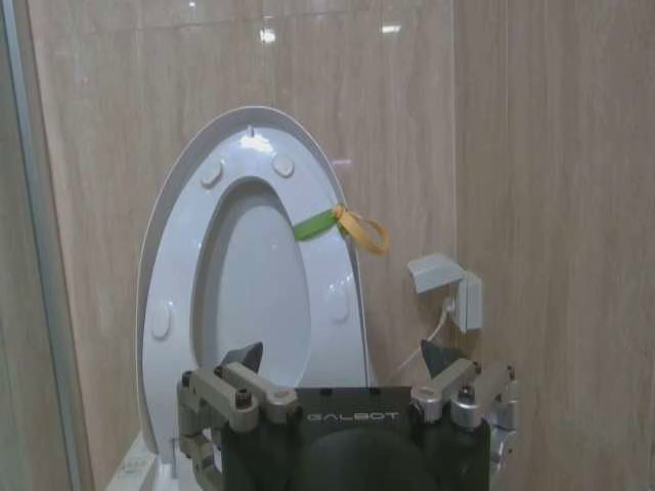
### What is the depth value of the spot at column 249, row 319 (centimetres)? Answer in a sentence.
The depth at the spot at column 249, row 319 is 62 centimetres.

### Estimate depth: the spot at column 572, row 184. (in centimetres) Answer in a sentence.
The picture puts the spot at column 572, row 184 at a depth of 48 centimetres.

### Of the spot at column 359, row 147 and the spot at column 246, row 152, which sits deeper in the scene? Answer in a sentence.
Between the spot at column 359, row 147 and the spot at column 246, row 152, the one lying at greater depth is the spot at column 359, row 147.

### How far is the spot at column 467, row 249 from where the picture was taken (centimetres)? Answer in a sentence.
The depth of the spot at column 467, row 249 is 84 centimetres.

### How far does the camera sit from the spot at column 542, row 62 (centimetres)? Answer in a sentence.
By my estimate, the spot at column 542, row 62 is 53 centimetres from the camera.

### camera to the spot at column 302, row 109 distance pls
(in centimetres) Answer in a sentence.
The distance between the lens and the spot at column 302, row 109 is 86 centimetres.

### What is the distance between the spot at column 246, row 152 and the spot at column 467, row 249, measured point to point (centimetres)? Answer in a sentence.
From the spot at column 246, row 152 to the spot at column 467, row 249 it is 57 centimetres.

